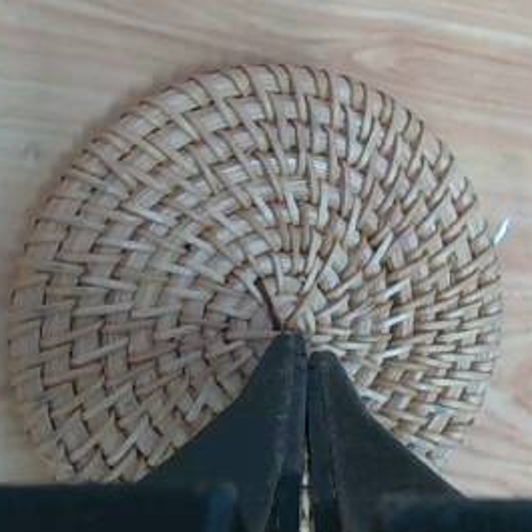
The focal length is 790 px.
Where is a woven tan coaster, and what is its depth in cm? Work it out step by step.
Pixel: (263, 195)
Endpoints: (14, 283), (495, 257)
Size in pixels = sqrt((495 - 14)**2 + (283 - 257)**2) = 482 px
Physical size ~ 9.6 cm
Depth = focal length * physical size / size in pixels = 790 * 9.6 / 482 = 15.7 cm
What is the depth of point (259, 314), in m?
0.145
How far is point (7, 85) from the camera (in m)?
0.137
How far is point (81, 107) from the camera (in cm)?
14.2
